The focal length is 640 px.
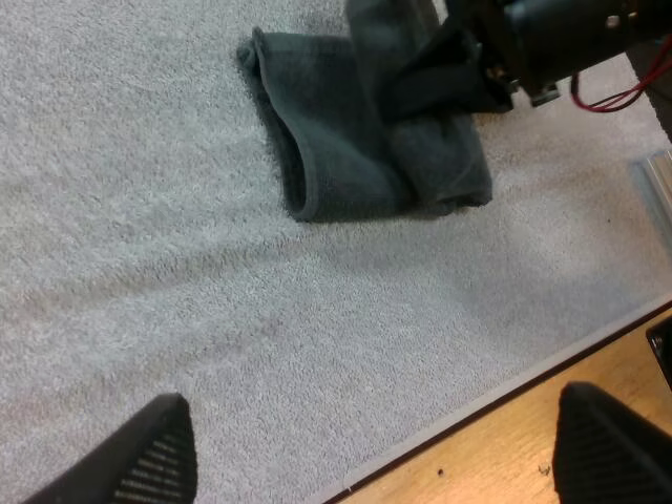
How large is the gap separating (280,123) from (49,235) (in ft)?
0.510

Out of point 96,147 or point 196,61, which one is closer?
point 96,147

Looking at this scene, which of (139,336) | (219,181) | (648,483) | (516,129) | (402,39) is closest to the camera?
(648,483)

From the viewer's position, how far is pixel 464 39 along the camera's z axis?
33.9 cm

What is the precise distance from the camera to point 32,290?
0.999 ft

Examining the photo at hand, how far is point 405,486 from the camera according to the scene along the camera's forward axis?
1.212 ft

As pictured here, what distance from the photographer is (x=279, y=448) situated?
340 mm

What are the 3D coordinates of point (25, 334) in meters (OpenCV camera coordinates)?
(-0.149, 0.033, 0.297)

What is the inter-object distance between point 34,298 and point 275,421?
0.135 metres

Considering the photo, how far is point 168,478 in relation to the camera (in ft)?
0.292

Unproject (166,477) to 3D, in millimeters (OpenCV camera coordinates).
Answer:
(-25, 29, 88)

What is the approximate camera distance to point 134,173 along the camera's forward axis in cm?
34.8

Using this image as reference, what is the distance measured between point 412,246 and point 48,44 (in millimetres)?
244

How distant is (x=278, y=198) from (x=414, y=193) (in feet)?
0.322

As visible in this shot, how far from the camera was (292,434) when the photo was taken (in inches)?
13.63

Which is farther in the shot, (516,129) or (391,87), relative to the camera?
(516,129)

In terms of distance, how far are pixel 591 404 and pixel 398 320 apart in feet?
1.039

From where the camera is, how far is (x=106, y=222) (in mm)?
332

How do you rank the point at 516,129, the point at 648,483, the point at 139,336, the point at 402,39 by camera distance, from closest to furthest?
the point at 648,483
the point at 139,336
the point at 402,39
the point at 516,129

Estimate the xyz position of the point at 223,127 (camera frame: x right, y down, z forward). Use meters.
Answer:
(-0.076, -0.082, 0.384)

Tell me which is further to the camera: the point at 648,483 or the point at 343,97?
the point at 343,97

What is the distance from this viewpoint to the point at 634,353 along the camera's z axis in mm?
506

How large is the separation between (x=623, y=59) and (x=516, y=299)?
318mm
